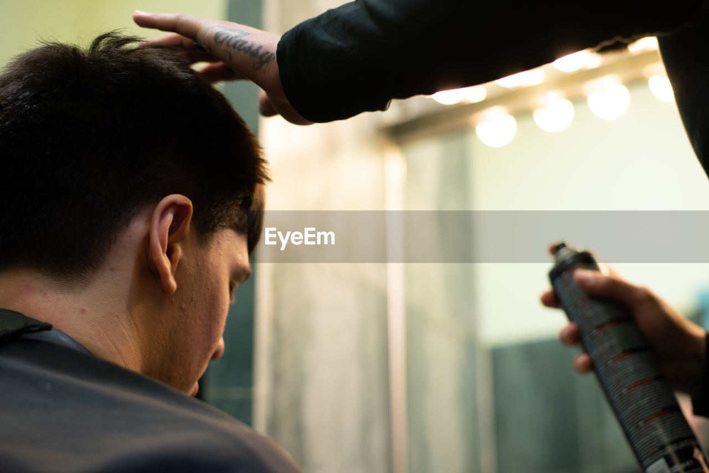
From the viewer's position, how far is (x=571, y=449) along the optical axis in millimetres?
2057

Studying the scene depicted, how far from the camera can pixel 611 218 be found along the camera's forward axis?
6.92 ft

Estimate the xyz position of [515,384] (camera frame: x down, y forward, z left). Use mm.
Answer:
(545, 2223, -597)

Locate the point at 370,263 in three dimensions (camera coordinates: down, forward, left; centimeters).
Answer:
(11, 244, -6)

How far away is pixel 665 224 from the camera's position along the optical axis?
2.00 m

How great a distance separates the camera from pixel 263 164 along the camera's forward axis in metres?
0.82

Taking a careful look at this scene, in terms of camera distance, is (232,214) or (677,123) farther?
(677,123)

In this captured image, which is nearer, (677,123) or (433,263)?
(677,123)

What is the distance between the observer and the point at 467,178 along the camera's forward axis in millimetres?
2432

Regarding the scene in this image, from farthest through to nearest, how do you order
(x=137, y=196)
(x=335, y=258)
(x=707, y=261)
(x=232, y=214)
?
1. (x=335, y=258)
2. (x=707, y=261)
3. (x=232, y=214)
4. (x=137, y=196)

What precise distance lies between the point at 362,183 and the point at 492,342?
818mm

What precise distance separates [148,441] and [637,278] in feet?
6.41

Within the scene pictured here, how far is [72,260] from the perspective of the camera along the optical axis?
0.59 metres

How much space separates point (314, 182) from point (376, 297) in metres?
0.56

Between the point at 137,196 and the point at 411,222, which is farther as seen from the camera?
the point at 411,222

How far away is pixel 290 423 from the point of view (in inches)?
76.2

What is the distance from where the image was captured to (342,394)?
221 cm

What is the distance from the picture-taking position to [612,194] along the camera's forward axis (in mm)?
2121

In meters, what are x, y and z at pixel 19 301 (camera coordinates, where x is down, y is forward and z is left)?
(0.06, 0.57, 0.32)

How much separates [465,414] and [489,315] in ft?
1.27

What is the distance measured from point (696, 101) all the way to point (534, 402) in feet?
5.72

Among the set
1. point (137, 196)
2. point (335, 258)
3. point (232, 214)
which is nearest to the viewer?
point (137, 196)

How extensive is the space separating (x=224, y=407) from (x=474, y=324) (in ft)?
3.46
